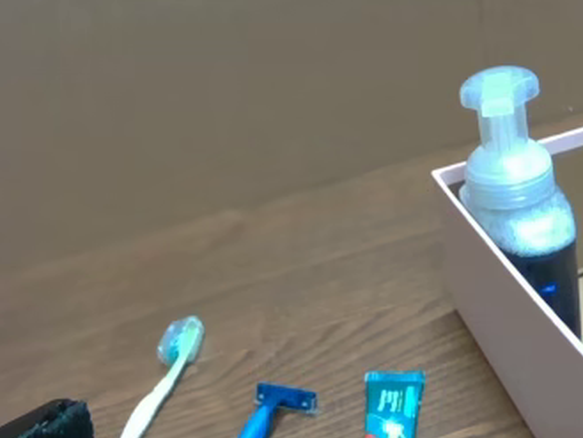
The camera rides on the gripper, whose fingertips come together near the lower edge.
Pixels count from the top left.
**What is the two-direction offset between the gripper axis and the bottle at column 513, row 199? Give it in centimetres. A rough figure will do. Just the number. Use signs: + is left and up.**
(-7, -3)

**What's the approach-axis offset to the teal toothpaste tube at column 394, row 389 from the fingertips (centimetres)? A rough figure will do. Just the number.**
19

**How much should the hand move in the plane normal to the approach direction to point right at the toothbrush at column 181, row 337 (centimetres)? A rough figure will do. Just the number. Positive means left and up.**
(13, -18)

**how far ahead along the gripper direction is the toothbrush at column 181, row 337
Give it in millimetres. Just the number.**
269

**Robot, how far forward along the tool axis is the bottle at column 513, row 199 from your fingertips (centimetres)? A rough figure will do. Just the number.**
18

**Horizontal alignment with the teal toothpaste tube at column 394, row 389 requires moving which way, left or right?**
right

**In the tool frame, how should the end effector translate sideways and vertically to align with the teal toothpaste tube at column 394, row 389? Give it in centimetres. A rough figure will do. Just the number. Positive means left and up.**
(-2, -16)

